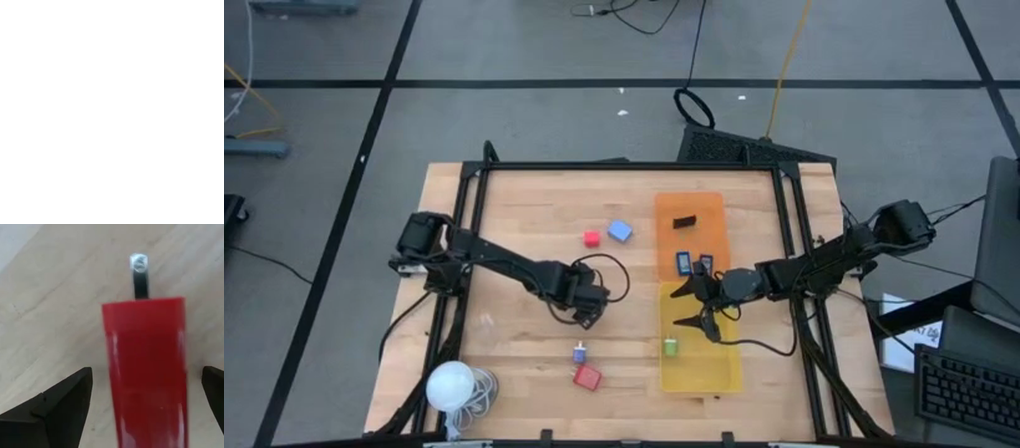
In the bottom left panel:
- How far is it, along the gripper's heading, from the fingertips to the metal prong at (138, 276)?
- About 1.4cm.
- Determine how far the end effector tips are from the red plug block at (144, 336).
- About 2.1cm.
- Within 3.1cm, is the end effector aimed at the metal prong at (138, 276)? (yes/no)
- No.
